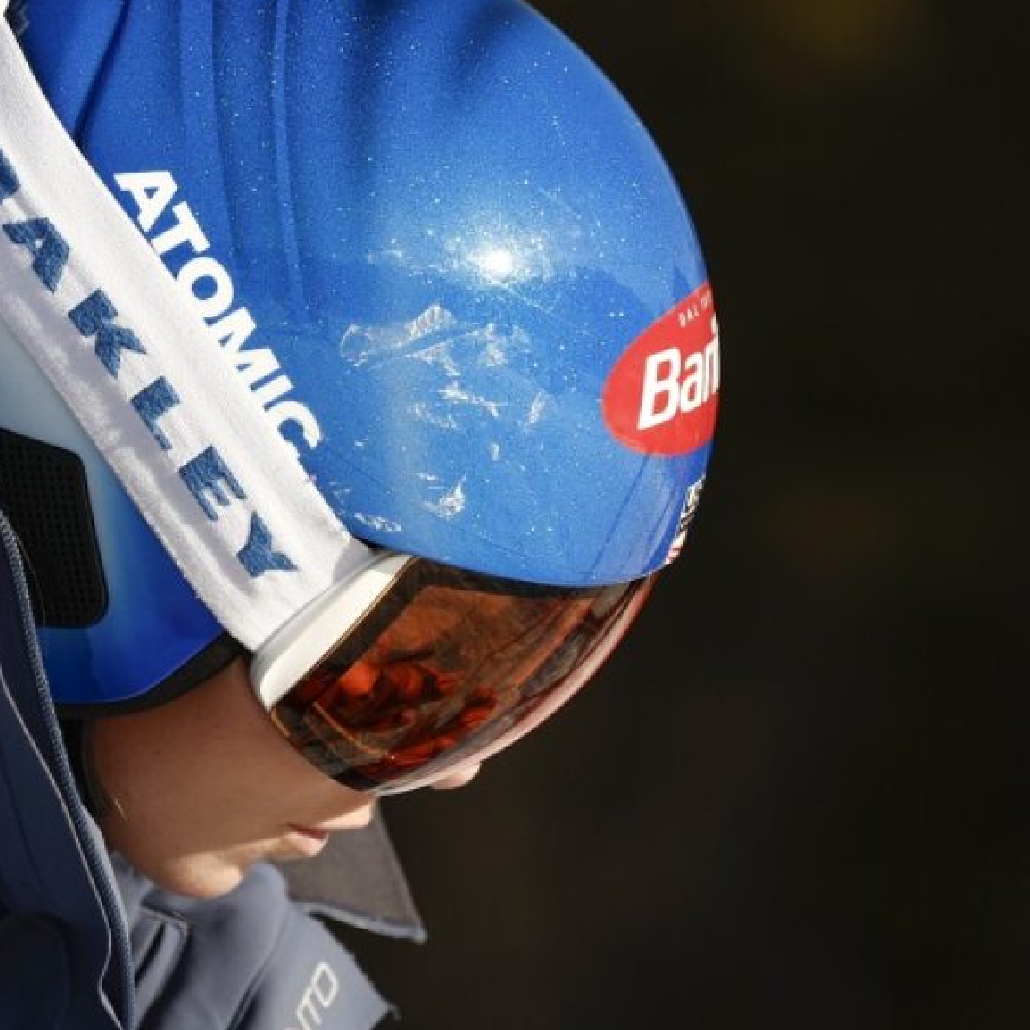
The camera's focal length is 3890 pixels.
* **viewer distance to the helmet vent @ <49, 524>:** 3.9 ft
